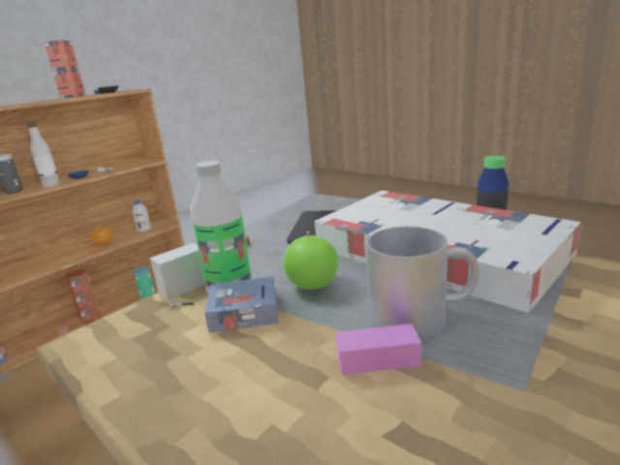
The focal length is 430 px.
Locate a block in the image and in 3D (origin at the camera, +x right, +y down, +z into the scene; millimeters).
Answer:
(378, 349), at (66, 113, 421)

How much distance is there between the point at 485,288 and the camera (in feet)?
1.715

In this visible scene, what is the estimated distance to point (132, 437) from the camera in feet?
1.248

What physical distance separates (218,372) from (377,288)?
0.619ft

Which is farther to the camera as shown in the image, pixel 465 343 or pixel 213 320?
pixel 213 320

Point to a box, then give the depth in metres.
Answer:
[241,304], 0.518 metres

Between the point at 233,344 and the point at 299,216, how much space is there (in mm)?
395

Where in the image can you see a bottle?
(219, 229)

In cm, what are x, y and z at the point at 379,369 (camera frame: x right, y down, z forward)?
(6.9, 13.6, 43.0)

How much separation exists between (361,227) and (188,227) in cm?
238.8

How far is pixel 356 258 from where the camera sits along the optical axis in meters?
0.658

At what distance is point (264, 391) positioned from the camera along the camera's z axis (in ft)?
1.370

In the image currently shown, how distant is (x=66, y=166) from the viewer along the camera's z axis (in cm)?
176.1

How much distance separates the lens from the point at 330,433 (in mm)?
364

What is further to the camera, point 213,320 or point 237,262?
point 237,262

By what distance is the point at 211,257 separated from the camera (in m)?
0.567

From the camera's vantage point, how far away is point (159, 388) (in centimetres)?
43.5

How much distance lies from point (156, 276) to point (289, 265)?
7.56 inches

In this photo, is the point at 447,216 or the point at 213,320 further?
the point at 447,216

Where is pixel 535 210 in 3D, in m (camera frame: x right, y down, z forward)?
(1.337, -0.129, 2.577)

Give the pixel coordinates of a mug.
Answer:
(413,278)
